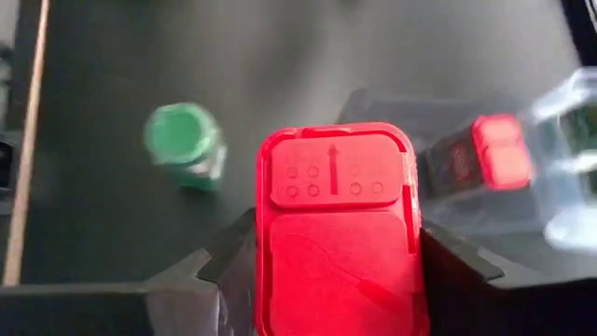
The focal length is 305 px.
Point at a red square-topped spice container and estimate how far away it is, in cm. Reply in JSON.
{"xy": [340, 234], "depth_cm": 8.5}
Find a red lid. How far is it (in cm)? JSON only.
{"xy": [281, 234], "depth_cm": 8.6}
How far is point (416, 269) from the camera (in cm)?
8.4
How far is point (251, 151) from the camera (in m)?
0.337
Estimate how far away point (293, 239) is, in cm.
8.6
